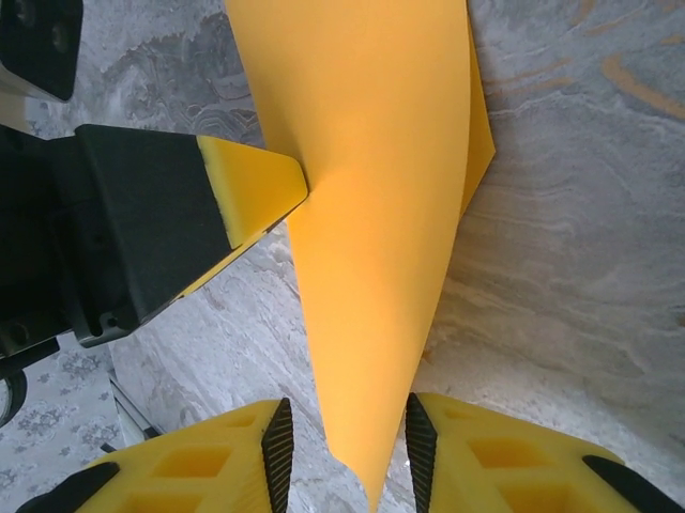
distance from the spot at [371, 229] to the spot at [634, 459]? Answer in centimeters. 8.6
Estimate, in the real 3D scene, the distance from the spot at [24, 346] to the spot at [642, 301]. Answer in centimeters. 14.8
What is the depth value of the spot at [24, 346]? Answer in centimeters. 11.1
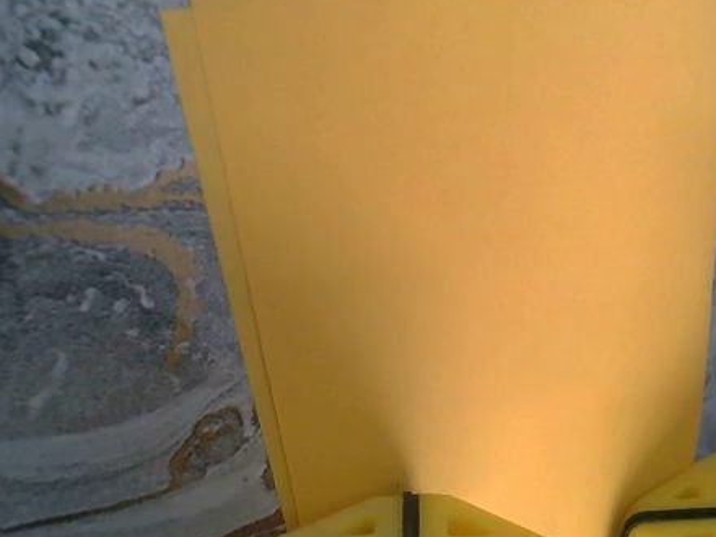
distance from the spot at [622, 18] to the spot at [694, 362]? Answer in centimeters. 7.6
Estimate, in the real 3D scene, the distance from the spot at [423, 435] to the spot at [519, 305]. Answer in centimeters. 2.5
What is the depth value of the spot at [275, 13]? Answer in centimeters. 6.7
